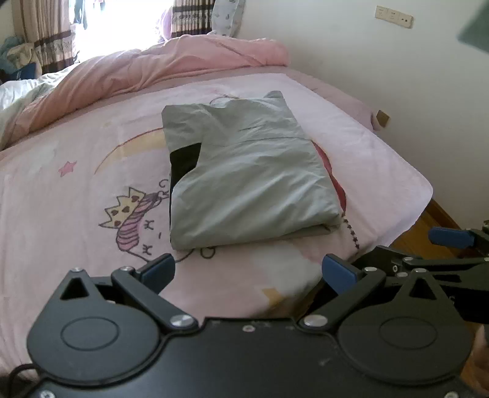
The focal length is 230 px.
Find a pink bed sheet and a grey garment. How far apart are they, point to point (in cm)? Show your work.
Pink bed sheet: pixel (61, 196), depth: about 37.9 cm
Grey garment: pixel (250, 171), depth: about 40.0 cm
Offset across the image: about 42.2 cm
Depth offset = 40.0 - 37.9 = 2.1 cm
Distance = sqrt(offset across the image^2 + depth offset^2) = sqrt(42.2^2 + 2.1^2) = 42.3 cm
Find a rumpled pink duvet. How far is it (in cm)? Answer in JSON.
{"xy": [146, 73], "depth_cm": 79.7}
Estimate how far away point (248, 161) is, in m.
0.41
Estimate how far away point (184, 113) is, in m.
0.47
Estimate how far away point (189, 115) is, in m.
0.47
